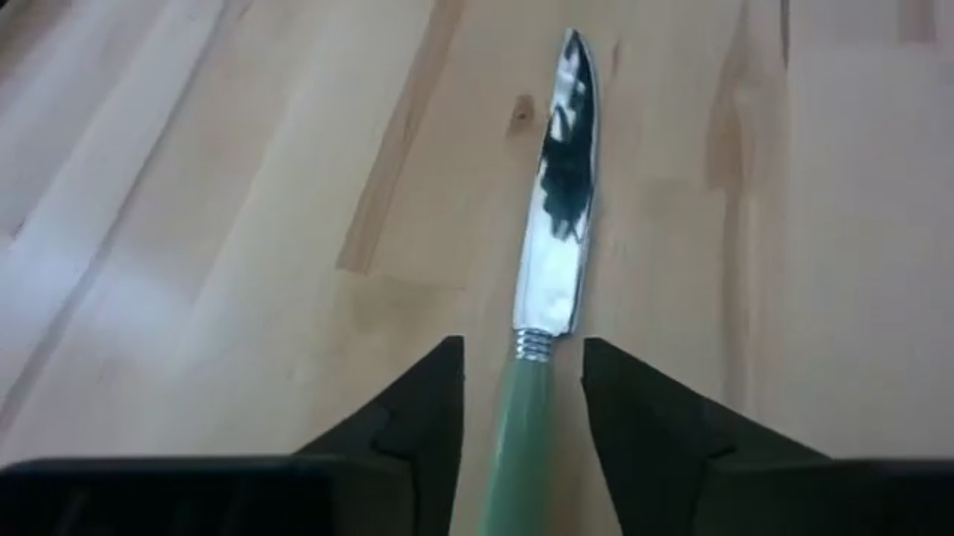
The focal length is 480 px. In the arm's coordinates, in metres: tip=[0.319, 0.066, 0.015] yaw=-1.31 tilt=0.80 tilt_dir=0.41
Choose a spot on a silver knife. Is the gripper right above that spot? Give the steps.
Silver knife: at (544, 298)
Going straight down, the gripper lands at: (532, 378)
Offset right in the picture ≈ 0.005 m
Offset up in the picture ≈ 0.022 m
Picture right, in the arm's axes = (cos(yaw), sin(yaw)) = (cos(-1.31), sin(-1.31)) = (0.258, -0.966)
Picture up, in the arm's axes = (-sin(yaw), cos(yaw)) = (0.966, 0.258)
Move = offset right * picture right + offset up * picture up = 0.005 * (0.258, -0.966) + 0.022 * (0.966, 0.258) = (0.023, 0.001) m
New position = tip + move = (0.319, 0.066) + (0.023, 0.001) = (0.342, 0.067) m
Distance to move = sqrt(0.023^2 + 0.001^2) = 0.023 m
Lined up (within 0.02 m)? 0.023 >= 0.02, so no
